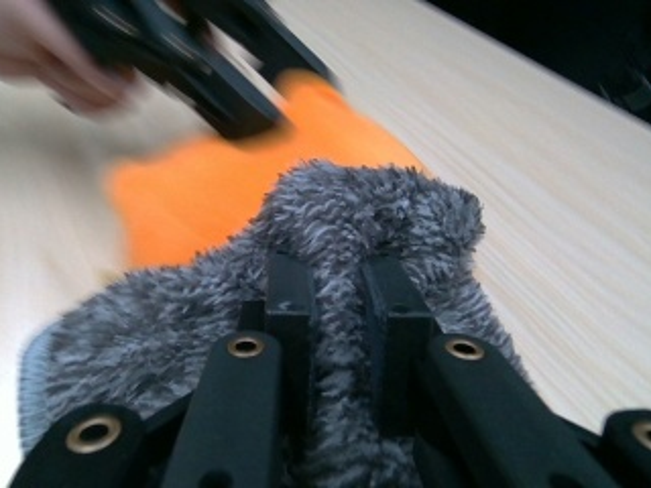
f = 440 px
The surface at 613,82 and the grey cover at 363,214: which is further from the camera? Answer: surface at 613,82
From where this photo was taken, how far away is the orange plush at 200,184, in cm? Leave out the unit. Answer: 12.8
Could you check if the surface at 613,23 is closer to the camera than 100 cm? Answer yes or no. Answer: No
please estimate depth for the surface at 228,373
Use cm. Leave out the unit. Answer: 6.0
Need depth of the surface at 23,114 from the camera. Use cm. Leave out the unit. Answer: 29.1
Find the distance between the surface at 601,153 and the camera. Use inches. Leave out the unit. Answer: 15.8
